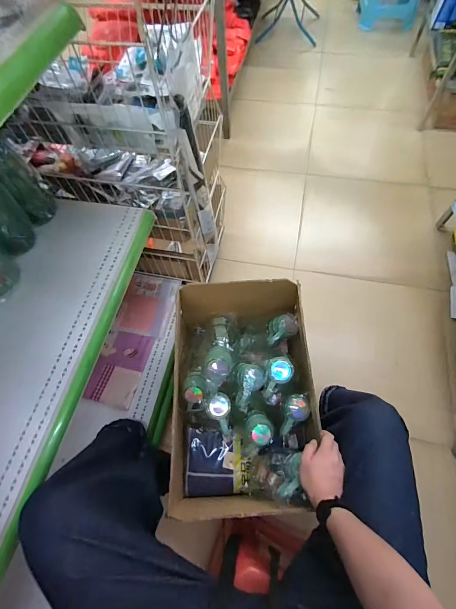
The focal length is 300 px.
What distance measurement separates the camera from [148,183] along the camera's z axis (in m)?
0.991

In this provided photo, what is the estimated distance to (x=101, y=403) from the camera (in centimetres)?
92.6

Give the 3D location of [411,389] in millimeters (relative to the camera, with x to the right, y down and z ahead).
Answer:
(668, 309, 1103)

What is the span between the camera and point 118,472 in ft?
1.835

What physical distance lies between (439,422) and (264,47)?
2.415 meters

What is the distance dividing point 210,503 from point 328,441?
0.407 m

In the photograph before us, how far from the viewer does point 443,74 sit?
145.5 cm

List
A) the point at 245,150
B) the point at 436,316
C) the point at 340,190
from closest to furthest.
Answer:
the point at 436,316 → the point at 340,190 → the point at 245,150

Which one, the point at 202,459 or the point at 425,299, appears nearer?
the point at 202,459

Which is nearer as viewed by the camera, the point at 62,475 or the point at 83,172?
the point at 62,475

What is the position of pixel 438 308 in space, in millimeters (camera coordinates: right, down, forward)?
(847, 17, 1217)

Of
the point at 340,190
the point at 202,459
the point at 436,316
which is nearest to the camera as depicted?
the point at 202,459

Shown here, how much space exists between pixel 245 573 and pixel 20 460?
437 mm

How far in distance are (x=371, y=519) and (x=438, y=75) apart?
1943 millimetres

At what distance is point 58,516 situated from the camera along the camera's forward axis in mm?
457

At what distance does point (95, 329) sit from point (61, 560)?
378 mm

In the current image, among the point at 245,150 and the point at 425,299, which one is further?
the point at 245,150

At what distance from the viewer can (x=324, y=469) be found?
0.553 meters

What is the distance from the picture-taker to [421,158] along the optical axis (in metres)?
1.592

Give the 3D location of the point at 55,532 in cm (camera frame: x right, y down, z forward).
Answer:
(-25.4, 33.5, 44.6)

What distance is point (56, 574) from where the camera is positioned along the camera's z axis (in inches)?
16.87

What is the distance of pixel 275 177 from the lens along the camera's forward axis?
5.186 ft

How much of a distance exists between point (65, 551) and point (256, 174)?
160.3 centimetres
